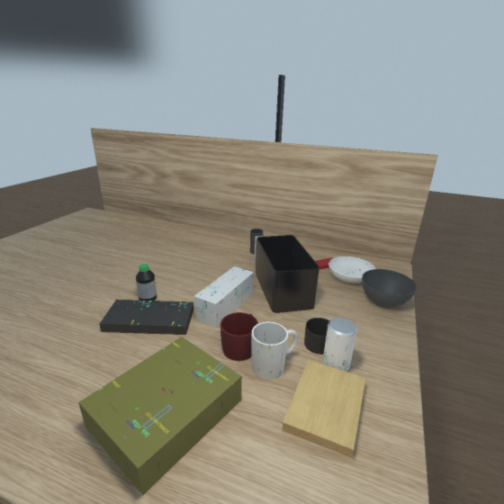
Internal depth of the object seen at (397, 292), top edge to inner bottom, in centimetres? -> 7 cm
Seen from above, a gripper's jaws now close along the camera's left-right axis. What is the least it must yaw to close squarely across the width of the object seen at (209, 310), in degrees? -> 29 deg
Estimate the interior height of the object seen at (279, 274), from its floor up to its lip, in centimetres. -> 14 cm
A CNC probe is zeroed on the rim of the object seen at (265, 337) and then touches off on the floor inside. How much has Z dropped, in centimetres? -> 10 cm
